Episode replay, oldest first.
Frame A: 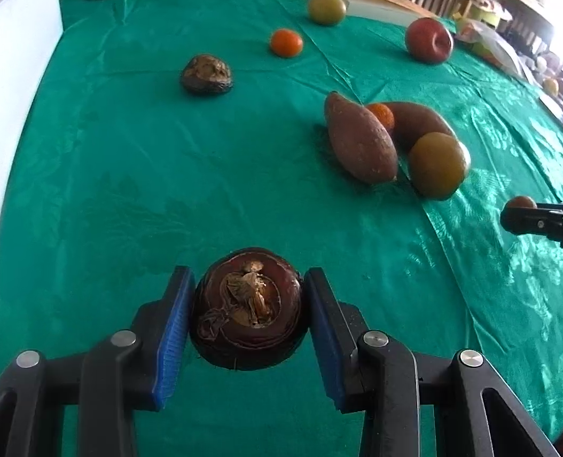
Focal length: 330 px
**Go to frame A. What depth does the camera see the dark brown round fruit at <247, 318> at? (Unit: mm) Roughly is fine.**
104 mm.

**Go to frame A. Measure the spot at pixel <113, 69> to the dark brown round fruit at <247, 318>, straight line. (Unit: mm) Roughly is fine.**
262 mm.

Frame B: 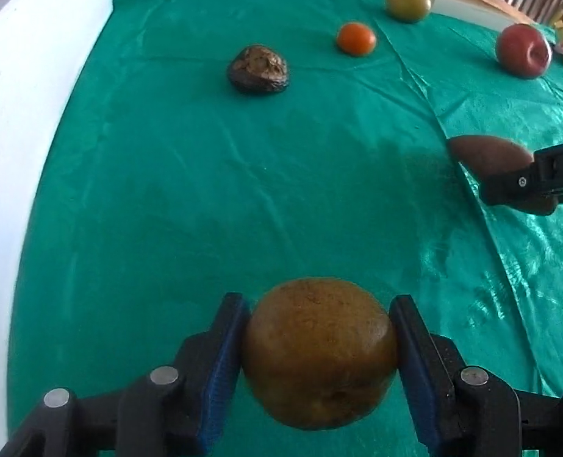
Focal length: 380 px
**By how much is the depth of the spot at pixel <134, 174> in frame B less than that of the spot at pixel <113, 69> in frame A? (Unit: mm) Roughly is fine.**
46 mm.

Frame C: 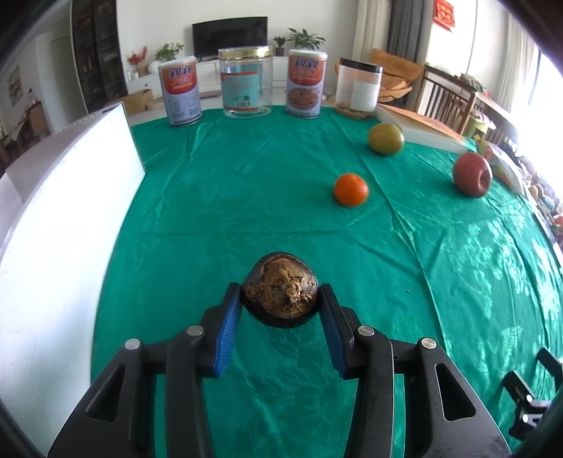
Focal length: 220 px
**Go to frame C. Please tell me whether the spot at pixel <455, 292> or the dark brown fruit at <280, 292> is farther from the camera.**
The spot at pixel <455, 292>.

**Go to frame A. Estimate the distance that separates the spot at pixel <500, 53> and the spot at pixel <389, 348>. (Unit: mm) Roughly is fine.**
671 mm.

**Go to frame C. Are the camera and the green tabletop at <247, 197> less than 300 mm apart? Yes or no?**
Yes.

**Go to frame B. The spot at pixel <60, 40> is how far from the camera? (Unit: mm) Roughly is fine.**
193 mm.

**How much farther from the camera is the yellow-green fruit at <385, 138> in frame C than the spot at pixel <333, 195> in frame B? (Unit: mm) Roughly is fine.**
36 mm.

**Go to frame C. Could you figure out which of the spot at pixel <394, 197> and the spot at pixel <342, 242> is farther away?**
The spot at pixel <394, 197>.

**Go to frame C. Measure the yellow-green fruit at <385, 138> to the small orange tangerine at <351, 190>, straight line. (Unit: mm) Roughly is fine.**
132 mm.

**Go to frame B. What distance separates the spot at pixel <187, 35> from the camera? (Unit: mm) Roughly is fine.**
287 mm.

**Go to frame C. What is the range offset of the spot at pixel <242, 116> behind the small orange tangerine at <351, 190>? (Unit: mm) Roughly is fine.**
137 mm.

